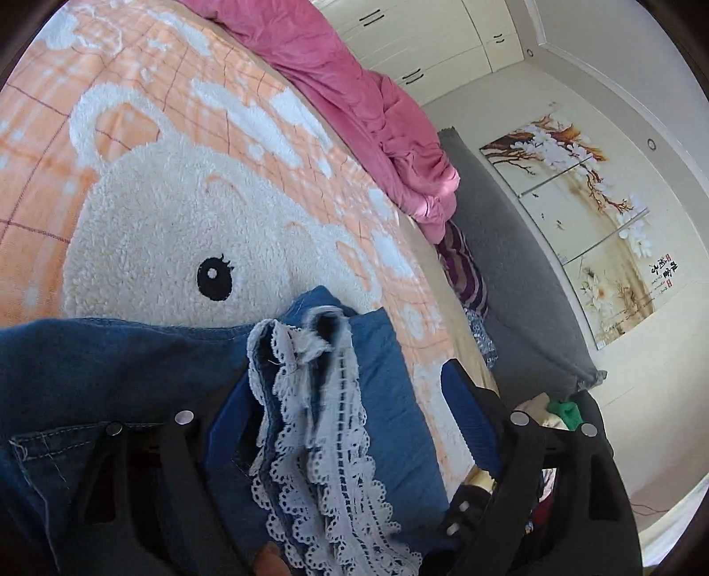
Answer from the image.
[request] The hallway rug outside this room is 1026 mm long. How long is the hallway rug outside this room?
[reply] The hallway rug is 1026 mm long.
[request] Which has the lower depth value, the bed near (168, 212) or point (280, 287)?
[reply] The bed near (168, 212).
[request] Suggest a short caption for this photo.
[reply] Gripper handling lace-trimmed denim on a bed
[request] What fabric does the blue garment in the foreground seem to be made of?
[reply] Denim
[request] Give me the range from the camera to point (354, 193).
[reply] 19.0 inches.
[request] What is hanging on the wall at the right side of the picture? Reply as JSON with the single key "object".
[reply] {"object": "floral wall art in panels"}
